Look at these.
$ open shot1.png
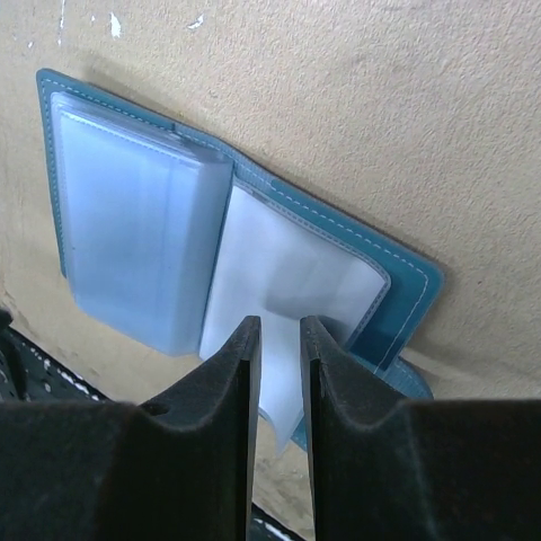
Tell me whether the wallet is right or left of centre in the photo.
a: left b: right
a
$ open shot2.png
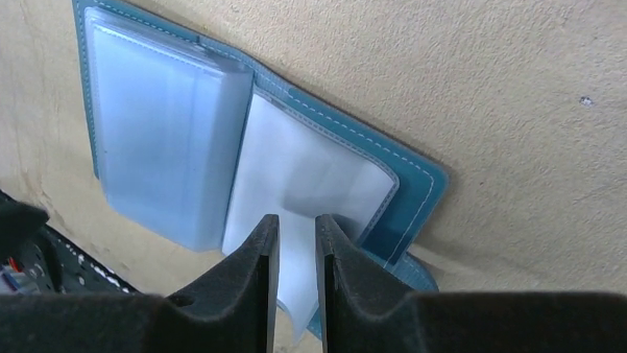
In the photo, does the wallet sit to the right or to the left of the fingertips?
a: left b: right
a
